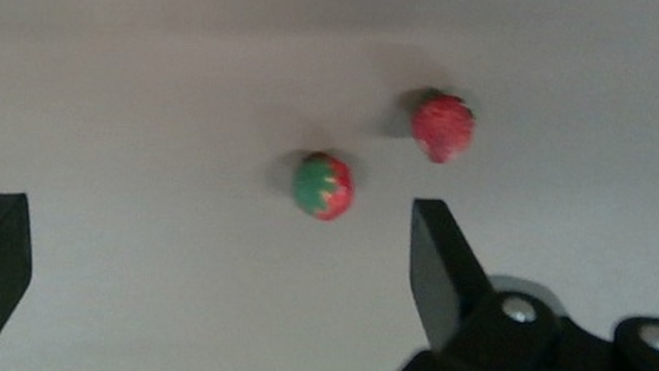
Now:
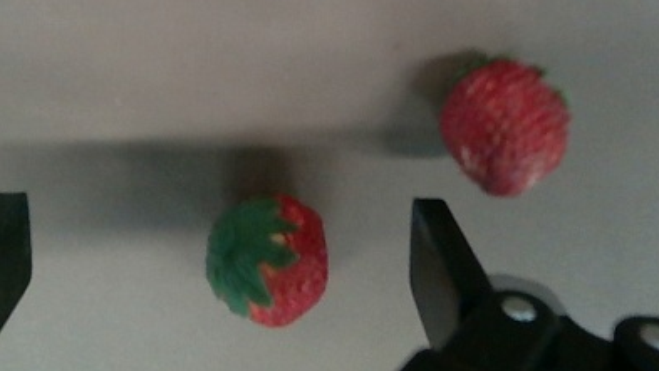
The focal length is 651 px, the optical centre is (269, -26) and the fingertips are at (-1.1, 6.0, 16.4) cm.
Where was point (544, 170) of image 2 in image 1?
[459, 150]
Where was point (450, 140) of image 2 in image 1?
[415, 134]
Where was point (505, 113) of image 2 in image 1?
[443, 125]
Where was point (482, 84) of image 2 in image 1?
[432, 109]
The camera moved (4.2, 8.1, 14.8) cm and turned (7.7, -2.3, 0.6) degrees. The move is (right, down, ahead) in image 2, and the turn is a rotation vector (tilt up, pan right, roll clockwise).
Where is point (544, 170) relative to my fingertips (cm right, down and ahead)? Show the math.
Same point in image 1: (459, 150)
Lens distortion: small
With the camera's turn undone = (459, 150) rotated by (-7.7, 2.3, -0.6) degrees = (500, 249)
Parallax in y = 249 - 170 = 79 px
Pixels from centre = 249 - (-26) = 275 px
Depth = (focal length * move down - pixels from centre * move ahead) / parallax = (651 * 8.1 - 275 * 14.8) / 79 = (5273.1 - 4070) / 79 = 1203.1 / 79 = 15.2 cm
Right of the camera = (x - centre x) * depth / focal length = (544 - 269) * 15.2 / 651 = 6.4 cm
Down from the camera = (y - centre y) * depth / focal length = (170 - (-26)) * 15.2 / 651 = 4.6 cm
From the fingertips = (right, down, depth) - fingertips = (6.4, 4.6, 15.2) - (-1.1, 6.0, 16.4) = (7.5, -1.4, -1.2) cm
Would the fingertips close on that exact spot? no
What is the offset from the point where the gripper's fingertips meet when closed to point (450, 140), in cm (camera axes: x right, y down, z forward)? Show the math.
Same point in image 1: (415, 134)
Lens distortion: small
With the camera's turn undone = (415, 134) rotated by (-7.7, 2.3, -0.6) degrees = (452, 231)
Parallax in y = 231 - 140 = 91 px
Pixels from centre = 231 - (-26) = 257 px
Depth = (focal length * move down - pixels from centre * move ahead) / parallax = (651 * 8.1 - 257 * 14.8) / 91 = (5273.1 - 3803.6) / 91 = 1469.5 / 91 = 16.1 cm
Right of the camera = (x - centre x) * depth / focal length = (450 - 269) * 16.1 / 651 = 4.5 cm
Down from the camera = (y - centre y) * depth / focal length = (140 - (-26)) * 16.1 / 651 = 4.1 cm
From the fingertips = (right, down, depth) - fingertips = (4.5, 4.1, 16.1) - (-1.1, 6.0, 16.4) = (5.6, -1.9, -0.3) cm
Would the fingertips close on that exact spot? no
